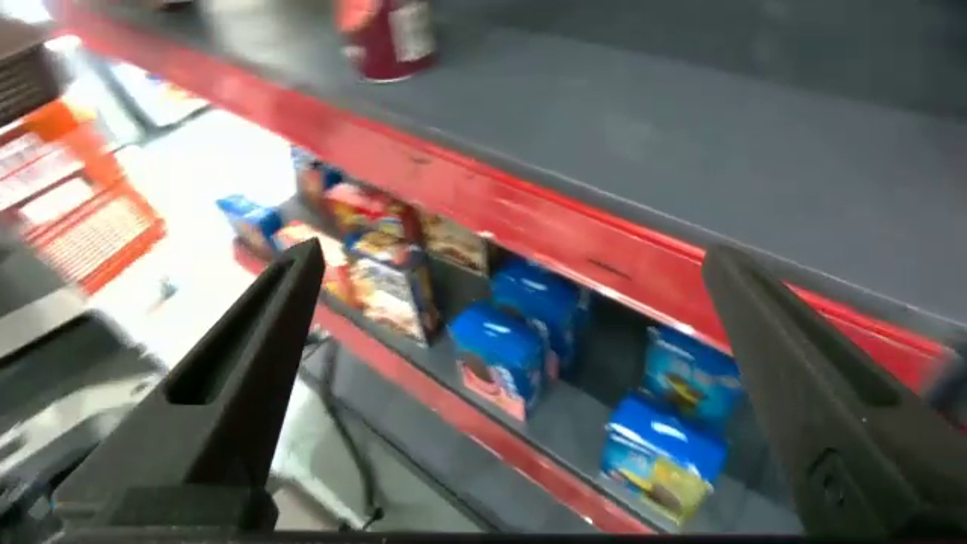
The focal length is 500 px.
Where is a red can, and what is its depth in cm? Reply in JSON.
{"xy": [384, 24], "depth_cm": 31.8}
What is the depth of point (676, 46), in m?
0.33
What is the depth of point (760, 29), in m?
0.33
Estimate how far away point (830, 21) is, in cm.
32.0
